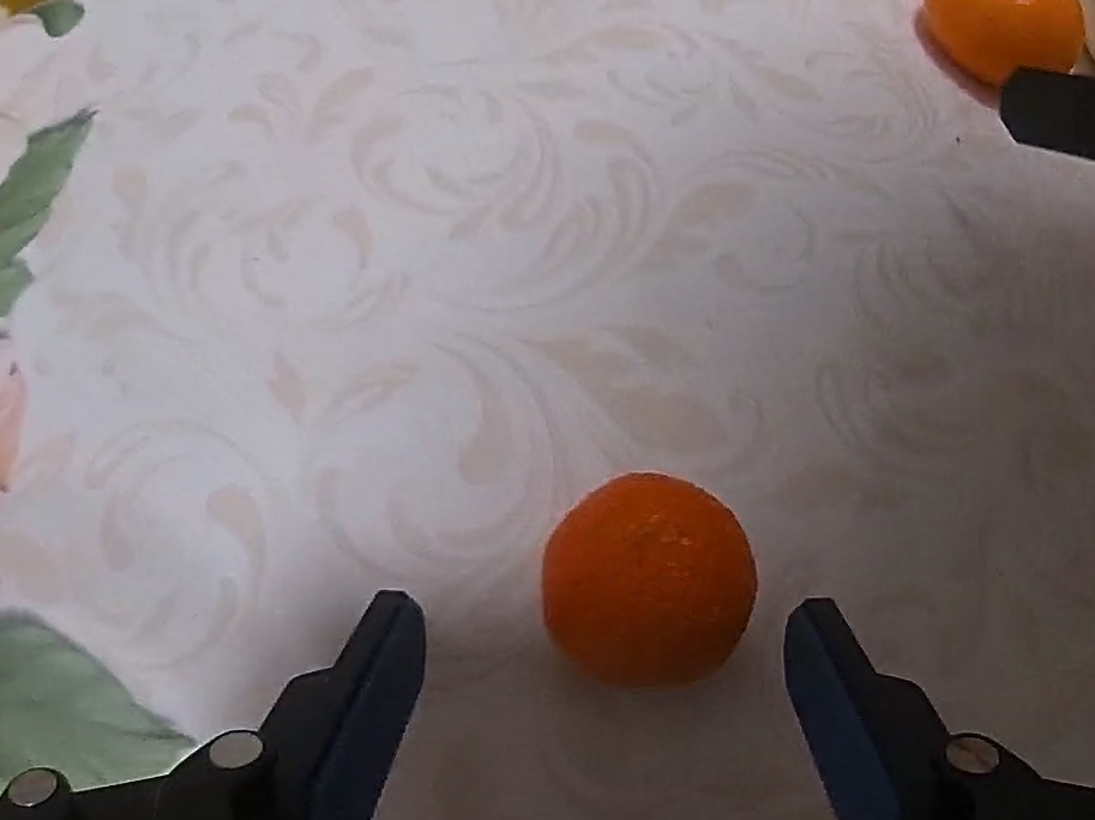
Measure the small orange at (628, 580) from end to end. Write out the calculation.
True span ≈ 3.5 cm
Endpoints: (541, 580), (757, 580)
Span in pixels = 757 - 541 = 216 px
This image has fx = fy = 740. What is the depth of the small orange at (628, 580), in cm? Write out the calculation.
Distance from the camera = focal length * true span / span in pixels = 740 * 3.5 / 216 = 12.0 cm
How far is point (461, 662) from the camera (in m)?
0.128
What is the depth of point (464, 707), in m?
0.125
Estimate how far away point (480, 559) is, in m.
0.135
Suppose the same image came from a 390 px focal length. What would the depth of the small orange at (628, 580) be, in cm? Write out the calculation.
Distance from the camera = focal length * true span / span in pixels = 390 * 3.5 / 216 = 6.3 cm
